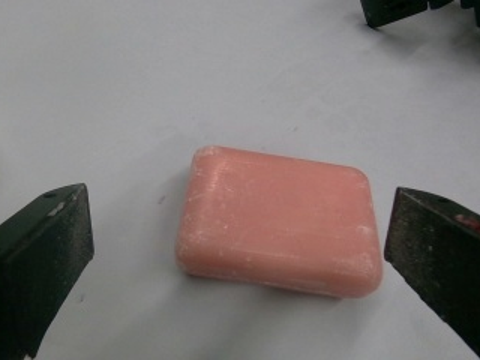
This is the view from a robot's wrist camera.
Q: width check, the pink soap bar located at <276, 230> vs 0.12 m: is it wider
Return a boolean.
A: False
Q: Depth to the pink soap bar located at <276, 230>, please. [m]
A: It's roughly 0.119 m from the lens.
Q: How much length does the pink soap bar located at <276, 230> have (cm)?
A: Roughly 7.3 cm at its longest.
